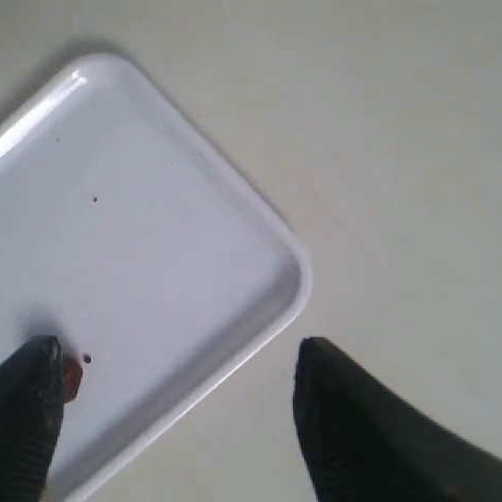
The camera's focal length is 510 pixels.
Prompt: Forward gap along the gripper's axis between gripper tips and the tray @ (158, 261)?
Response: 16 centimeters

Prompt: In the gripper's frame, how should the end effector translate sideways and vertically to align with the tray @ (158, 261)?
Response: left 1 centimeter and down 4 centimeters

